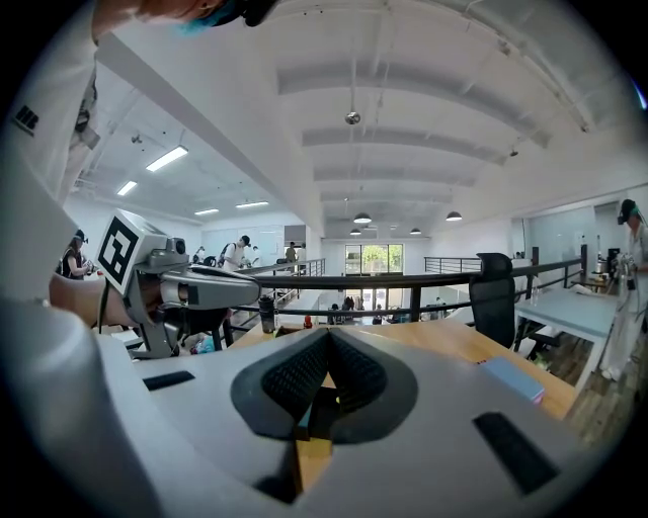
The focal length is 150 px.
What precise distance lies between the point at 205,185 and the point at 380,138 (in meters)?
5.759

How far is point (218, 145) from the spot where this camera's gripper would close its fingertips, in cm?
177.5

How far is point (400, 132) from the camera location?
2714mm

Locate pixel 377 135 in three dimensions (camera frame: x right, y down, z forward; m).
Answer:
(1.117, -2.696, 2.861)

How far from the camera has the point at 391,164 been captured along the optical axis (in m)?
3.970

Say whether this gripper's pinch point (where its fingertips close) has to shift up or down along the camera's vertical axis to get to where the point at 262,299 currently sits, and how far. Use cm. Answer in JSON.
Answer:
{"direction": "down", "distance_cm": 18.7}

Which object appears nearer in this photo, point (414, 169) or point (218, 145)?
point (218, 145)

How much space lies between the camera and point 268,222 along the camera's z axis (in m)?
5.502

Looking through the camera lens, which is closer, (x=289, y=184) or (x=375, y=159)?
(x=289, y=184)

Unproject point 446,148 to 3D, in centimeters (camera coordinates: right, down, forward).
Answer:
(287.4, -256.9, 270.2)

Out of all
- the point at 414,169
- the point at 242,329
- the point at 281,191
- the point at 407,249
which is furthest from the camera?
the point at 407,249

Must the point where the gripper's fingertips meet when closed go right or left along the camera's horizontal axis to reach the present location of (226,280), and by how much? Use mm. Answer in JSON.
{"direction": "left", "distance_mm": 103}

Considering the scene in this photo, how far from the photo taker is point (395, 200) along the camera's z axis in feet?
18.118

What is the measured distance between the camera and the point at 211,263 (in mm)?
1919

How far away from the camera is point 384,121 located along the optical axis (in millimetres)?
2476

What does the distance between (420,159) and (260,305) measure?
197.49 inches

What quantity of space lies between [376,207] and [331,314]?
647.7 centimetres

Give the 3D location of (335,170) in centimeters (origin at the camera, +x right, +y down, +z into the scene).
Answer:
(24.3, -263.4, 447.6)

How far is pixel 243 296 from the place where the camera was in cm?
15.1

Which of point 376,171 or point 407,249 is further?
point 407,249

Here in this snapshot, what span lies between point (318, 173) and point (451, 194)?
5.371 meters

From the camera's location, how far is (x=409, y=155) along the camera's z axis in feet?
11.218

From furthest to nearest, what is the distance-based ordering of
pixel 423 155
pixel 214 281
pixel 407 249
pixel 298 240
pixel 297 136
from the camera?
pixel 407 249 > pixel 298 240 > pixel 423 155 > pixel 297 136 > pixel 214 281

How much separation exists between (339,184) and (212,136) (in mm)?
4578

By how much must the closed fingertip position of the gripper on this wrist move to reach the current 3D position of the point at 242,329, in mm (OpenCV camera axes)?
(-656, 537, 914)

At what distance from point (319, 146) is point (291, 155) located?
105.5 cm

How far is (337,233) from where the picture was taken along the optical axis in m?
7.366
